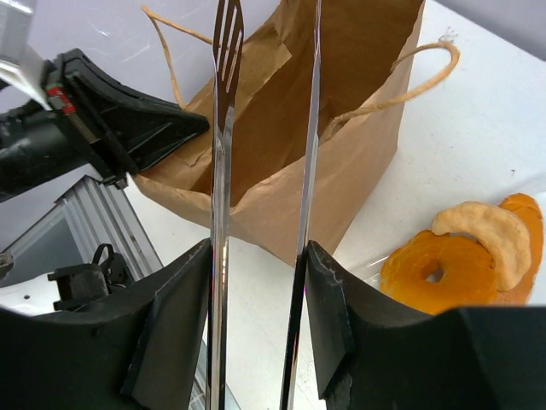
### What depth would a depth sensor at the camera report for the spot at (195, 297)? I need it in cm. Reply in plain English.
That's 11.3 cm.

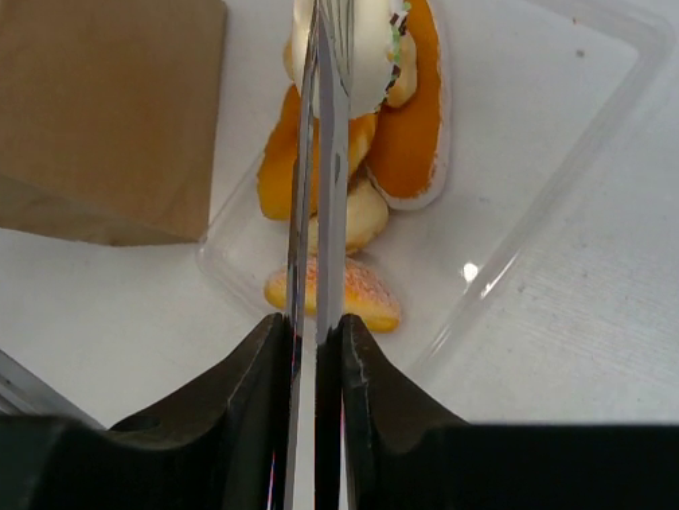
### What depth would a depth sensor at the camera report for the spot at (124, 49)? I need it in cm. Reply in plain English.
That's 38.4 cm.

